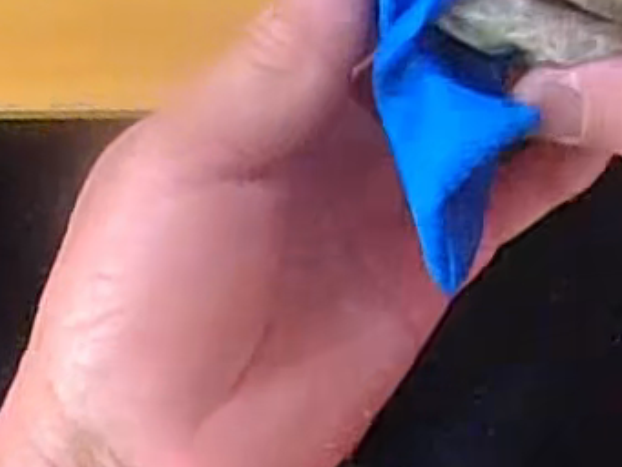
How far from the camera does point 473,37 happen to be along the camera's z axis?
0.674ft

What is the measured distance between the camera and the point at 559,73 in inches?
7.85

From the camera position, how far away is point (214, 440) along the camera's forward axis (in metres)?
0.207

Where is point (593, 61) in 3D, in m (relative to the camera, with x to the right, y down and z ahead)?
(0.053, -0.032, 0.198)

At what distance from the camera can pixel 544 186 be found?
0.250 metres

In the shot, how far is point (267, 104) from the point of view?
0.199 meters

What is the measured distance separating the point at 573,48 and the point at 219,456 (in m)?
0.103

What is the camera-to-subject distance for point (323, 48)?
200 mm

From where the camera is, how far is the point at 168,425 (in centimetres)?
20.3

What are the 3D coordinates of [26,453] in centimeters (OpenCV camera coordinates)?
(-5.5, 4.3, 20.9)

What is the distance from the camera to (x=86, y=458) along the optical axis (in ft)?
0.671

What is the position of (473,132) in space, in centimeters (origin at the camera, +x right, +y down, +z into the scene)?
(3.1, -1.9, 20.0)

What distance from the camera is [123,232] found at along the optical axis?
197 mm
